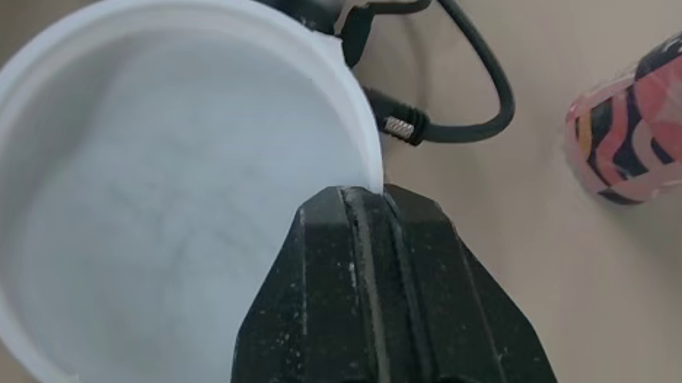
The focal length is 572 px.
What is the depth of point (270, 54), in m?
0.11
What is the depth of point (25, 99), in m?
0.10
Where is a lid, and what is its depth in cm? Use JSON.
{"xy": [151, 207], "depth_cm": 11.1}
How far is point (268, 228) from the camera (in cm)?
11.3
